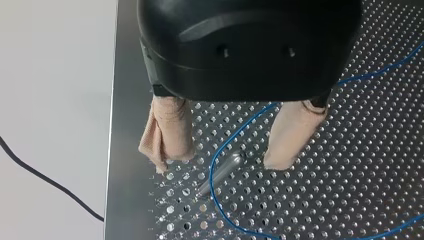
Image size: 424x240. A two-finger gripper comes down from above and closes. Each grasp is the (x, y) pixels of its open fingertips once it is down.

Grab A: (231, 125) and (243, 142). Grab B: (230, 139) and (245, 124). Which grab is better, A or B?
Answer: A

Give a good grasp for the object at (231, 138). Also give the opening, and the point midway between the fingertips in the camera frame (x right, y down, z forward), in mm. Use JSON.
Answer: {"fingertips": [[229, 126], [244, 139]], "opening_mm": 28, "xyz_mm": [30, 5, 421]}

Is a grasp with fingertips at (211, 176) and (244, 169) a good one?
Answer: Yes

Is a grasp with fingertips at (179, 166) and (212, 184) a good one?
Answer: No

